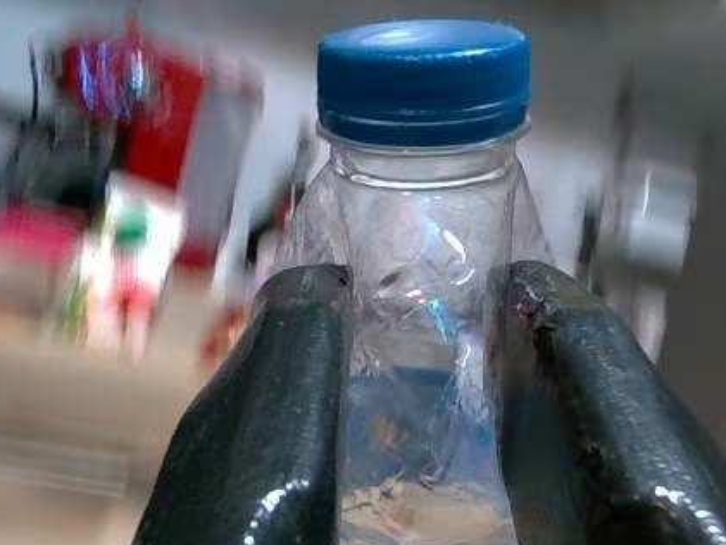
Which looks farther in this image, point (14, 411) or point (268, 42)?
point (268, 42)

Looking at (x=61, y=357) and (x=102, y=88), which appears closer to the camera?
(x=61, y=357)

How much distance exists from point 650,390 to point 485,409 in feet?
0.123

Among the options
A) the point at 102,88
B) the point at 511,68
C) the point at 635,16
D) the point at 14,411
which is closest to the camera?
the point at 511,68

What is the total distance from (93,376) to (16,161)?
51.7cm

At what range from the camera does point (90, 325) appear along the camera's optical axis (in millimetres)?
498

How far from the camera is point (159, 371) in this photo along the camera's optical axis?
494mm

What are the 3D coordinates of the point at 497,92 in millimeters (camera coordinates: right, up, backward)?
(16, 22, -84)

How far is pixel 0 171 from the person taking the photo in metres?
0.897

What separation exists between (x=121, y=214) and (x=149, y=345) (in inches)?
3.98

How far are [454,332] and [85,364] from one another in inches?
17.14

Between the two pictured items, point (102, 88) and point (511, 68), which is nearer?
point (511, 68)

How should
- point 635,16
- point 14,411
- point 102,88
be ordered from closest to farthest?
point 14,411 → point 102,88 → point 635,16

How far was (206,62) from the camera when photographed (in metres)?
0.805

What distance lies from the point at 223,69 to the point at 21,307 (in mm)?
424

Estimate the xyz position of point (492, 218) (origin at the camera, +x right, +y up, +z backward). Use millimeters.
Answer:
(18, 7, -95)

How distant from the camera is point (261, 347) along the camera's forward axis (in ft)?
0.236

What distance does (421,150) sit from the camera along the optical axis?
86mm

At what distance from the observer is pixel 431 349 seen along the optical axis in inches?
3.85

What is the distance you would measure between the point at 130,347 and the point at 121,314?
0.98 inches

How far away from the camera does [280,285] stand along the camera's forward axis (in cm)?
9.0

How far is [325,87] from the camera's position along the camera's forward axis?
8.8 cm

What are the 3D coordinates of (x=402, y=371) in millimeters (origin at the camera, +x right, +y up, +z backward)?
(6, -14, -100)
